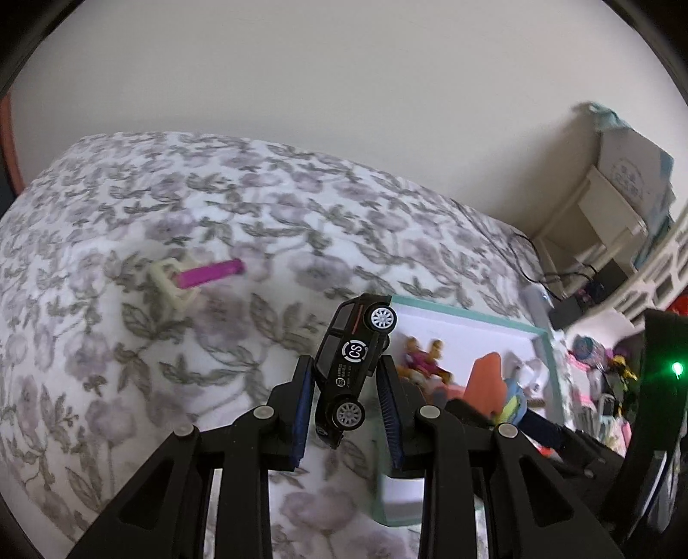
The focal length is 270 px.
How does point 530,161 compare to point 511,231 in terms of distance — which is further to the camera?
point 511,231

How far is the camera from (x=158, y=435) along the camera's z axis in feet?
0.545

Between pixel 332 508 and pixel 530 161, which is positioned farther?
pixel 530 161

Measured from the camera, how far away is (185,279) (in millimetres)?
221

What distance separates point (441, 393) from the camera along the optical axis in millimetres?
210

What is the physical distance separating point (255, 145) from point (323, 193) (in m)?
0.196

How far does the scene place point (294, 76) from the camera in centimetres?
36.4

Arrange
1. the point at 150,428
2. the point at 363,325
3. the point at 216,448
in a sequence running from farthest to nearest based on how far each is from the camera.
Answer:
the point at 150,428 > the point at 363,325 > the point at 216,448

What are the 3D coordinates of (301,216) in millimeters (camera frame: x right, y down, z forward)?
(-55, -105, 340)

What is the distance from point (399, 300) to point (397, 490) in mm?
200

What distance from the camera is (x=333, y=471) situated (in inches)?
7.70

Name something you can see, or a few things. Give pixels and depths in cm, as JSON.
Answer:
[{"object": "bed", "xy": [129, 344], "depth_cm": 19.8}, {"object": "black toy car", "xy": [351, 366], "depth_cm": 10.8}, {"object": "plain wall", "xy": [344, 78], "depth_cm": 36.4}]

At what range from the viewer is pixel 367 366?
4.26 inches

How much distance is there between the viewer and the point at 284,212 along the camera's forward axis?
0.335 m

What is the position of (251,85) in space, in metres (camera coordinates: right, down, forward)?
(-0.179, -0.412, 0.374)

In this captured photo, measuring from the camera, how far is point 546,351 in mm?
321

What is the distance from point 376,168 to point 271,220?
0.960 ft

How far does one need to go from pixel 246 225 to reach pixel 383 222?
20.4cm
